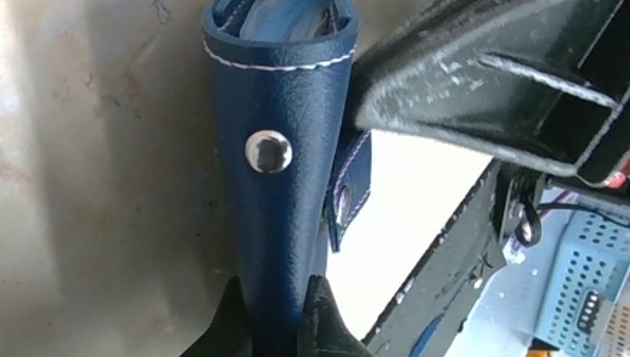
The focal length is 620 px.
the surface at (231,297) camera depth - 12.2 cm.
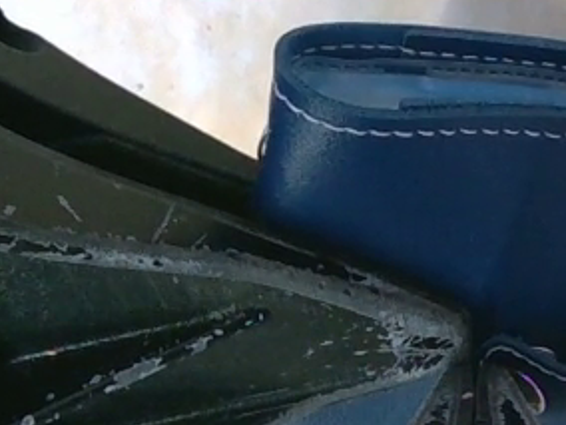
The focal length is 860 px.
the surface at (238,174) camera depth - 13.5 cm.
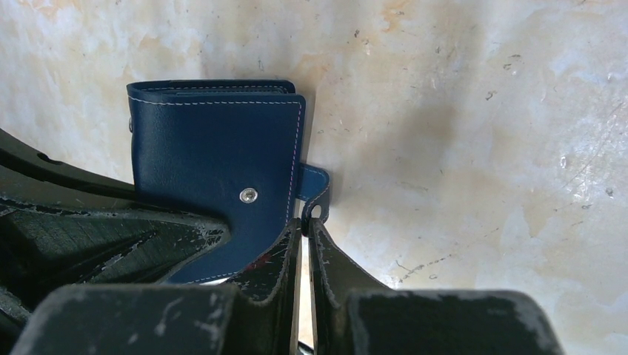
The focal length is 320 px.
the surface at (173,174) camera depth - 13.9 cm.
